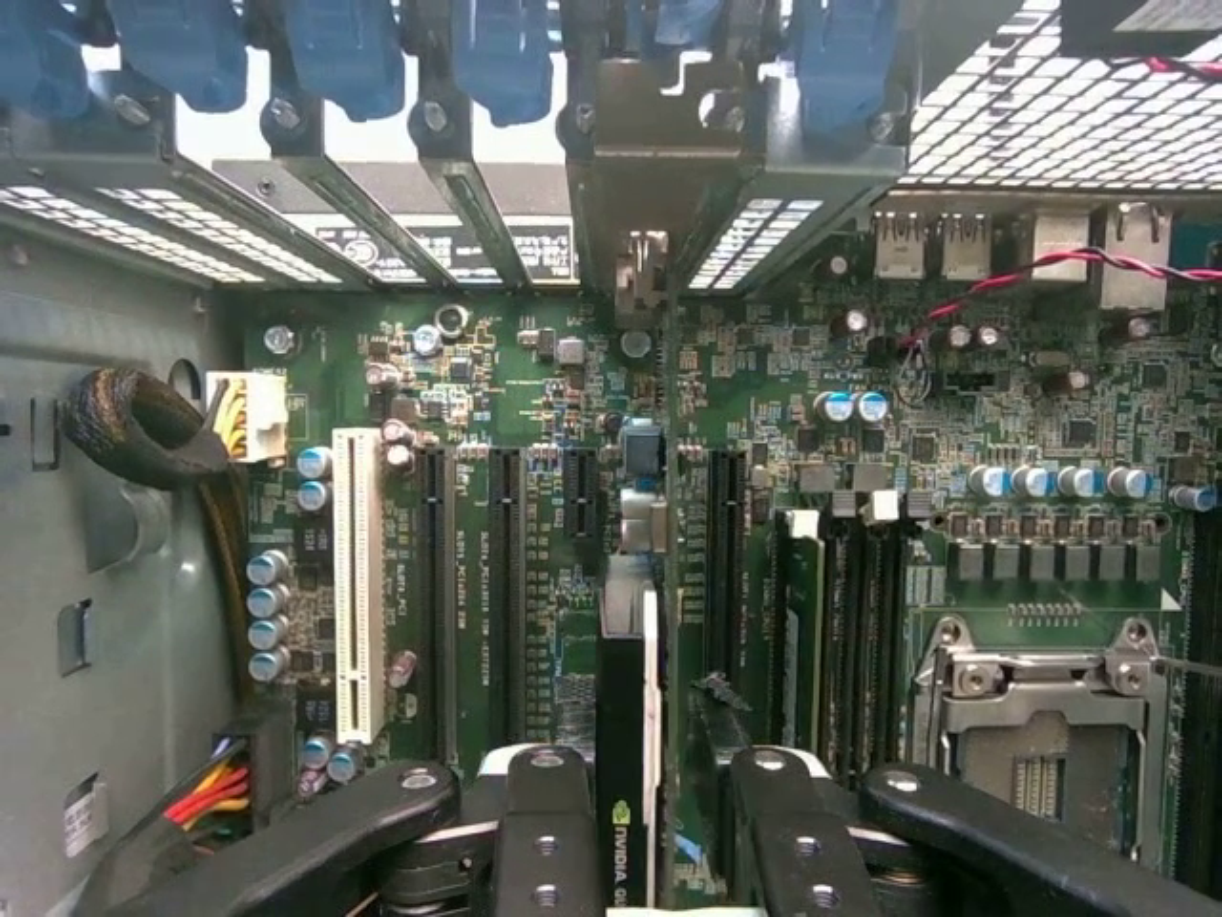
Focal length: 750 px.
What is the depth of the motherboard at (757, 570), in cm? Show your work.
Actual span ~ 27.1 cm
Endpoints: (252, 609), (1192, 538)
Span in pixels = sqrt((1192 - 252)**2 + (609 - 538)**2) = 943 px
Depth = focal length * actual span / span in pixels = 750 * 27.1 / 943 = 21.6 cm
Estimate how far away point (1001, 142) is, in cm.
14.7
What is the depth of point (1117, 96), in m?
0.12
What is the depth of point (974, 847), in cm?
8.7
